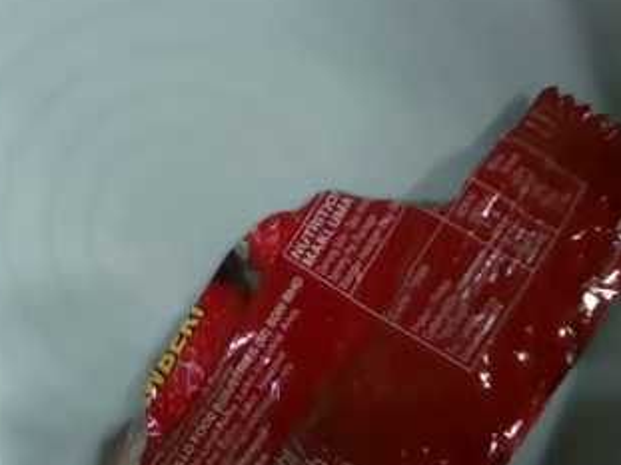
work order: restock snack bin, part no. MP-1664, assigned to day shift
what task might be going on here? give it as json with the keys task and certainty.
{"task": "possibly picking up or placing a packet", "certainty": "low"}
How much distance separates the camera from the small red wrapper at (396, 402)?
0.099 m
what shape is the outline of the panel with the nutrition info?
it's roughly a rectangle, outlined with thin pale lines and bent by the creases.
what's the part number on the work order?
it's MP-1664
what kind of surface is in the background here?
it's a smooth, pale bluish-white surface with faint curved rings on it.
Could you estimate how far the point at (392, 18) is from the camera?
0.113 m
